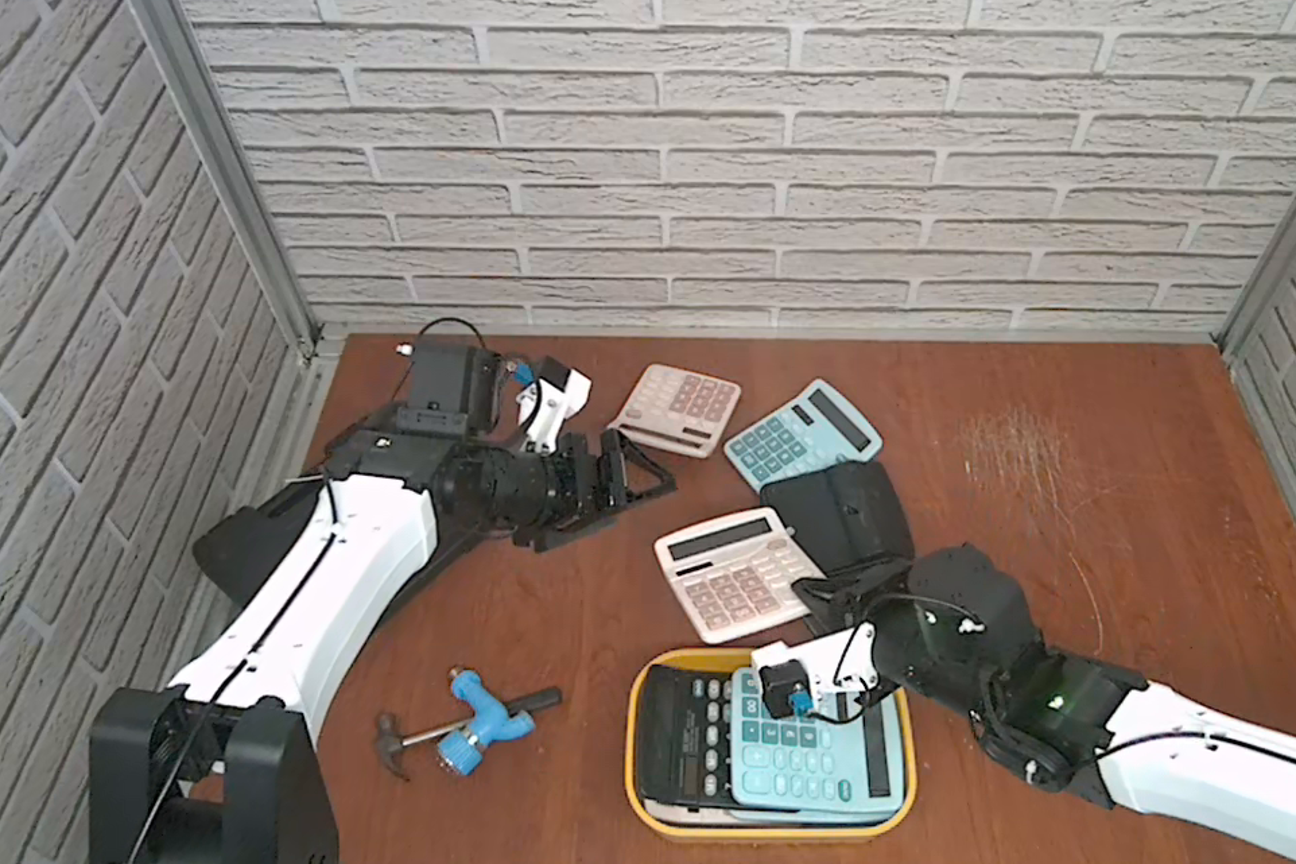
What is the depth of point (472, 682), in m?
0.917
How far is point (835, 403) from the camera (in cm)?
111.3
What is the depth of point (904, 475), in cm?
109.2
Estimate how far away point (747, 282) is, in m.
1.210
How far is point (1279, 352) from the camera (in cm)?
119.0
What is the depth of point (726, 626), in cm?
78.3
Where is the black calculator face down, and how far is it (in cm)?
(857, 514), 101.4 cm
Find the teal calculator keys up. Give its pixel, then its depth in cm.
(818, 429), 110.4 cm
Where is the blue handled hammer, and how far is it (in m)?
(462, 747), 0.862 m
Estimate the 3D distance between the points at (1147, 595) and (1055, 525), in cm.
11.5
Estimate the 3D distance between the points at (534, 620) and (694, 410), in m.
0.304
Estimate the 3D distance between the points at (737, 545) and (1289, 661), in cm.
56.0
